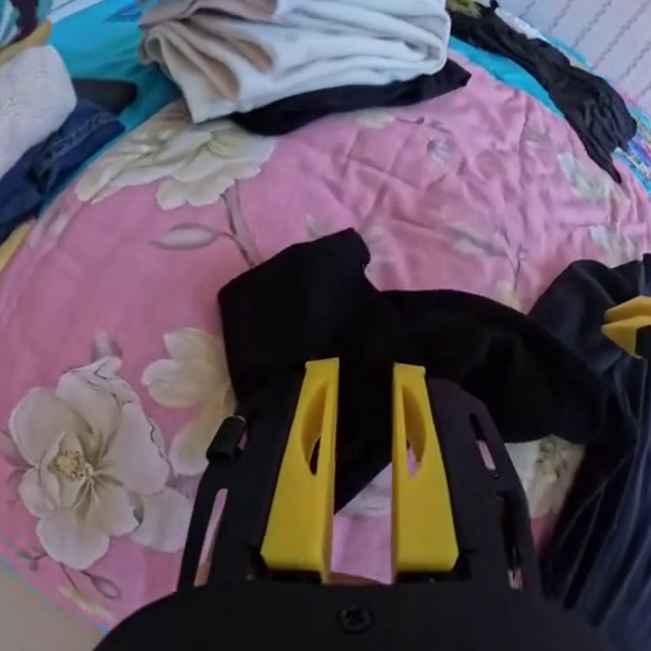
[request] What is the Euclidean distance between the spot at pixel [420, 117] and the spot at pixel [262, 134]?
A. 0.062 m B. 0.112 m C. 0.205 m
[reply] C
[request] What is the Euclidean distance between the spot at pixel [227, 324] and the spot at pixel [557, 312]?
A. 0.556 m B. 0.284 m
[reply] B
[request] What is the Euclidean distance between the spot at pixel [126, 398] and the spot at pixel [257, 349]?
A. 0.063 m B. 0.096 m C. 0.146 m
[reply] B
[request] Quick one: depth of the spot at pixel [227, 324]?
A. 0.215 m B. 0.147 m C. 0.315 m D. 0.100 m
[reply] A
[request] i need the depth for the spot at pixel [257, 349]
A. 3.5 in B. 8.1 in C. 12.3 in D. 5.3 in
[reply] B
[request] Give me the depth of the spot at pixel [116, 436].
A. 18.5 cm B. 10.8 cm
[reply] A
